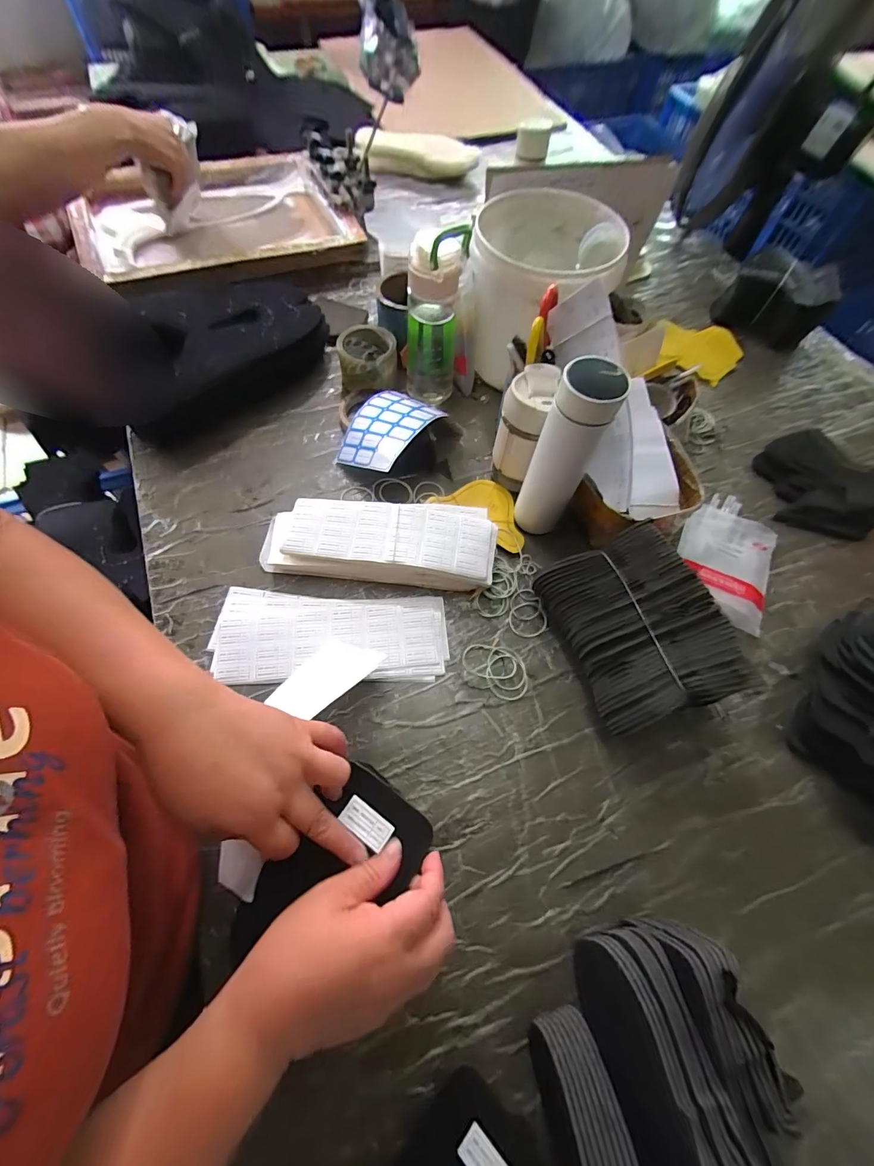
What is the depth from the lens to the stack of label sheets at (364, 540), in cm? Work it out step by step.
Edges: (269, 528), (495, 553)
Real size parallel to the image plane ≈ 29.3 cm
Size in the image = √((495 − 269)² + (553 − 528)²) = 227 px
Focal length ≈ 410 px
Distance from the camera = focal length × real size / size in the image = 410 × 29.3 / 227 = 52.9 cm
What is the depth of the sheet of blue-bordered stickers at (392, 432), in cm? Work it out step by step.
Edges: (407, 395), (374, 473)
Real size parallel to the image plane ≈ 12.2 cm
Size in the image = √((407 − 374)² + (473 − 395)²) = 85 px
Distance from the camera = focal length × real size / size in the image = 410 × 12.2 / 85 = 58.8 cm
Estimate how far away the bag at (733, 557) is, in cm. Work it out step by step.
Edges: (682, 528), (760, 631)
Real size parallel to the image plane ≈ 17.6 cm
Size in the image = √((760 − 682)² + (631 − 528)²) = 129 px
Distance from the camera = focal length × real size / size in the image = 410 × 17.6 / 129 = 55.9 cm
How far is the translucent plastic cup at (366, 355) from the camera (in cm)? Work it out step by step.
Edges: (367, 323), (367, 391)
Real size parallel to the image plane ≈ 10.9 cm
Size in the image = 391 − 323 = 68 px
Distance from the camera = focal length × real size / size in the image = 410 × 10.9 / 68 = 65.7 cm
